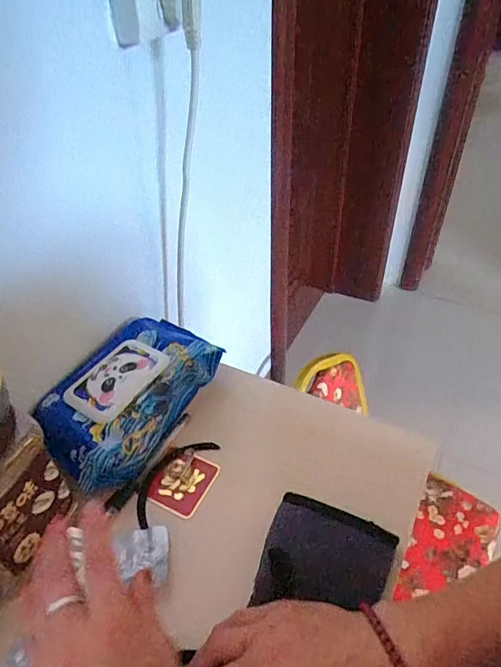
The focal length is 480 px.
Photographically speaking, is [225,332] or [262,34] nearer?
[262,34]

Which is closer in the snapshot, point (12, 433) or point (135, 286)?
point (12, 433)

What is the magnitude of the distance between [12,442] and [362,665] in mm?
261

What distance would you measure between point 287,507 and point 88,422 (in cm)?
18.8

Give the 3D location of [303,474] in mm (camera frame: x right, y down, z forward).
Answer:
(49, 131, 439)

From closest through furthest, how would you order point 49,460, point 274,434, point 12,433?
point 12,433
point 49,460
point 274,434

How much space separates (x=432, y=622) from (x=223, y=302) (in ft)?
2.341

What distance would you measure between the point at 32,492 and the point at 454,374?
1799mm

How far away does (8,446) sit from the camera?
316 mm

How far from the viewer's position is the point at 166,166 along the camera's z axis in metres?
0.508

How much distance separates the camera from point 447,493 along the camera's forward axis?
3.362 ft

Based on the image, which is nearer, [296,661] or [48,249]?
[296,661]

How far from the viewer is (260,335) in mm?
994

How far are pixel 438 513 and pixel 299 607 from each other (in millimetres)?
799

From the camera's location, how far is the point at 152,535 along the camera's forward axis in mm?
379

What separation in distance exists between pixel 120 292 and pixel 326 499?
0.351 meters

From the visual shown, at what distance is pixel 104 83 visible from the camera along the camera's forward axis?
45.3 centimetres

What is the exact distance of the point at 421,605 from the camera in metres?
0.306

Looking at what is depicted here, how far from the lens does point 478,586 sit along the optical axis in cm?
31.1

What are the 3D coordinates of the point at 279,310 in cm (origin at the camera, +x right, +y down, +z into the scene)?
(6.0, -4.8, 101.9)

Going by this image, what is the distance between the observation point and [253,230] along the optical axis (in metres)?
0.869

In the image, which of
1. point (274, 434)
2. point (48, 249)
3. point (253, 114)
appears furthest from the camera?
point (253, 114)

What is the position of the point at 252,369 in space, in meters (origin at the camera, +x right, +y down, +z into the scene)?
(0.004, 0.078, 1.015)
